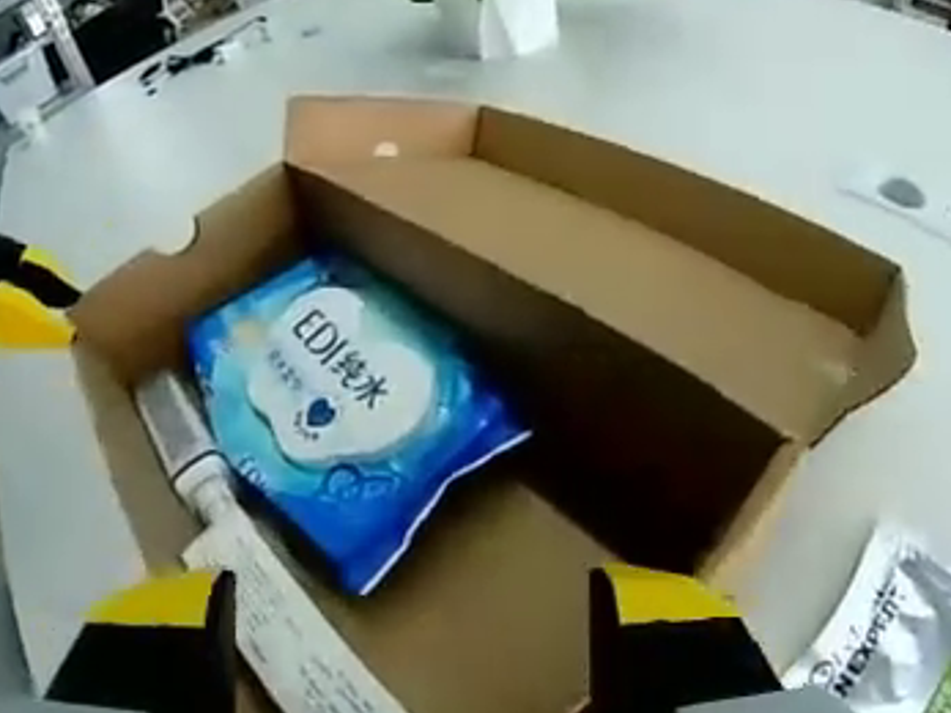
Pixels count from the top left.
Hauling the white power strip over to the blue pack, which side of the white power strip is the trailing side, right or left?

Right.

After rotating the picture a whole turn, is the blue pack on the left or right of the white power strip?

Left.

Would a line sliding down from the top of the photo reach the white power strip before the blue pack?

Yes.

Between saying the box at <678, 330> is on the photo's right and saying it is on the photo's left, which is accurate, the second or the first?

The first.

